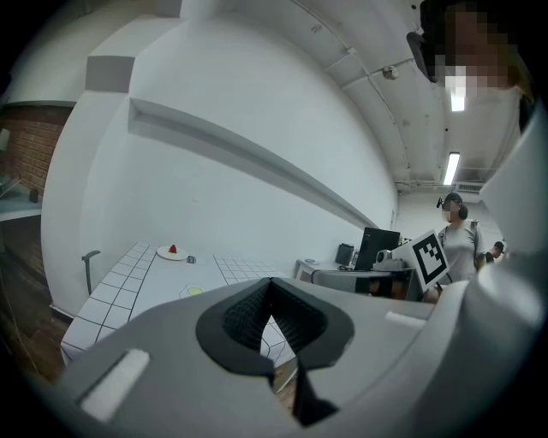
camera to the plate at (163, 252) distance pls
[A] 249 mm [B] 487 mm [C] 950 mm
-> B
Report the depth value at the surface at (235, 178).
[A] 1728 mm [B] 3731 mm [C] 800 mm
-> C
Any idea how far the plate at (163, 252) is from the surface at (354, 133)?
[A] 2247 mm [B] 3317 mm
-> A
